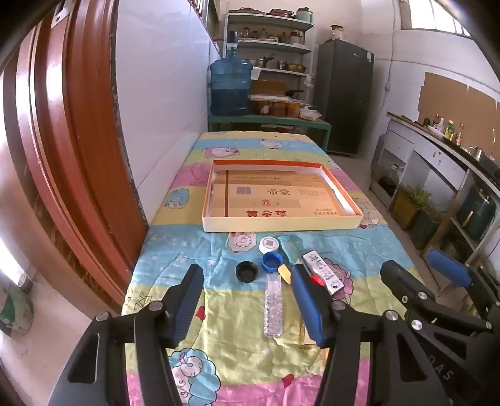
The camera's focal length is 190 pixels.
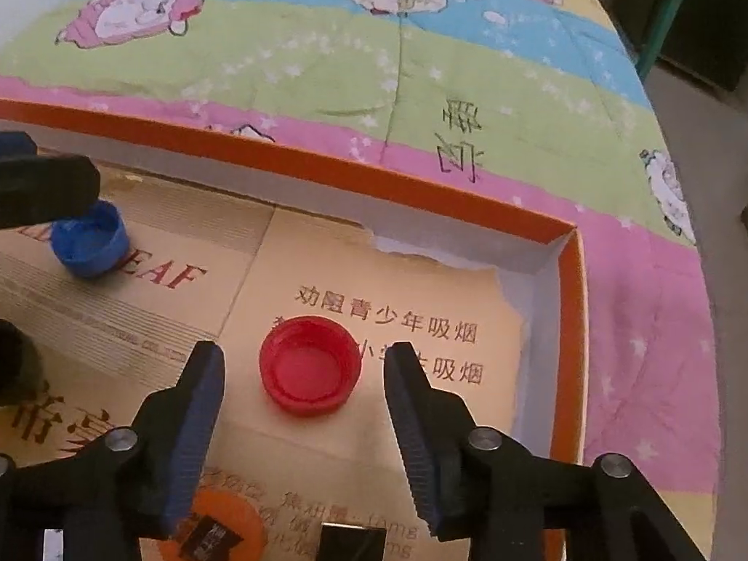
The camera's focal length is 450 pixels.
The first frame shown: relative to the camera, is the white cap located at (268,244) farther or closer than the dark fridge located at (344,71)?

Closer

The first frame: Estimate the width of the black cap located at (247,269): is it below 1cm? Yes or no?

No

